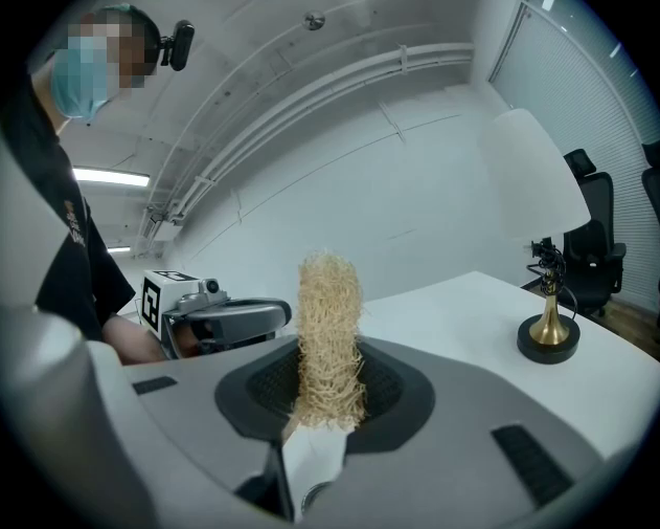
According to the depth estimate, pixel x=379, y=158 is 1.52 m from the camera.
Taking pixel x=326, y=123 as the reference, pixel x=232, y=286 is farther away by 0.86 m.
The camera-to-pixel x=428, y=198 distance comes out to 1.40 m.
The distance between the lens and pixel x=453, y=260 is 1.39 m.
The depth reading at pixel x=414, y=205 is 1.46 m.
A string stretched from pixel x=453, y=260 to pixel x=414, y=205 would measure 0.70 m.
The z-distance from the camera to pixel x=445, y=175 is 1.30 m.
